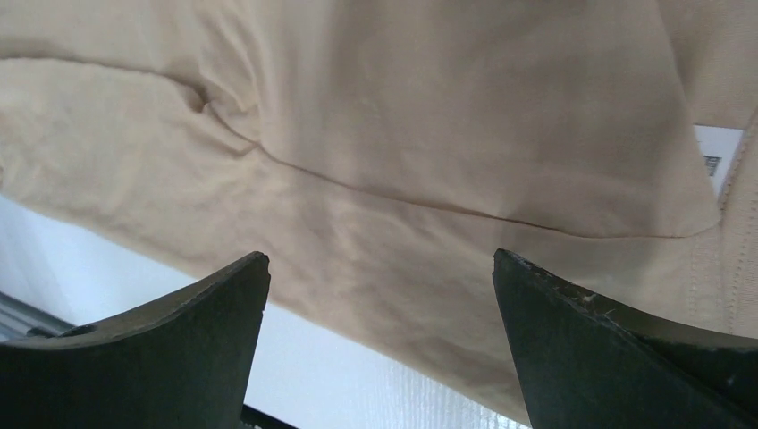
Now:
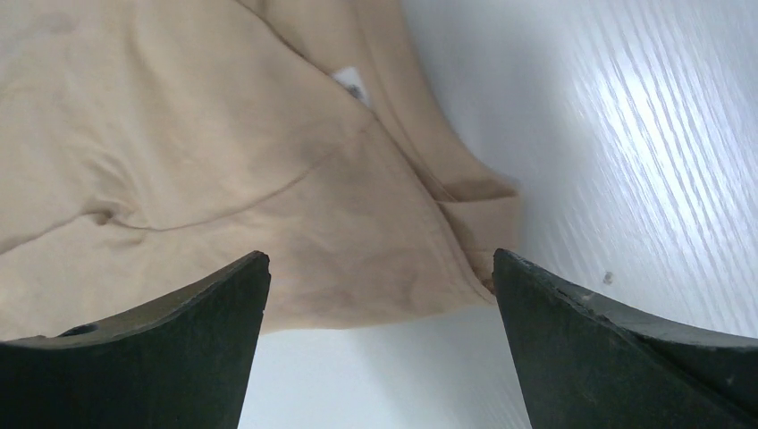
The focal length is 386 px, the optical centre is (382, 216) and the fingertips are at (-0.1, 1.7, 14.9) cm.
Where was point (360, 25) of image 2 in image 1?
out of view
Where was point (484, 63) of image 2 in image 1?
out of view
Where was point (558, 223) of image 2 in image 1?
out of view
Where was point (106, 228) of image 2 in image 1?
[200, 117]
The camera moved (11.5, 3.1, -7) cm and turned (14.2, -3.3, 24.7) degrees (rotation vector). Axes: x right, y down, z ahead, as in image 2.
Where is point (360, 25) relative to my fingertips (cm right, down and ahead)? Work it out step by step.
Match in image 1: out of view, so can't triangulate
Depth by eye ≈ 17.4 cm
Right of the camera = (x - centre x) * depth / focal length = (360 - 382) * 17.4 / 386 = -1.0 cm
Down from the camera = (y - centre y) * depth / focal length = (25 - 216) * 17.4 / 386 = -8.6 cm
Offset = (right, down, depth) - fingertips = (-1.0, -8.6, 17.4) - (-0.1, 1.7, 14.9) = (-0.9, -10.3, 2.5) cm
Between the fingers? no
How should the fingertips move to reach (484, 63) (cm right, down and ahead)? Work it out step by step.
Match in image 1: out of view, so can't triangulate
Depth by eye ≈ 16.2 cm
Right of the camera = (x - centre x) * depth / focal length = (484 - 382) * 16.2 / 386 = 4.3 cm
Down from the camera = (y - centre y) * depth / focal length = (63 - 216) * 16.2 / 386 = -6.4 cm
Offset = (right, down, depth) - fingertips = (4.3, -6.4, 16.2) - (-0.1, 1.7, 14.9) = (4.4, -8.1, 1.3) cm
Between the fingers? no
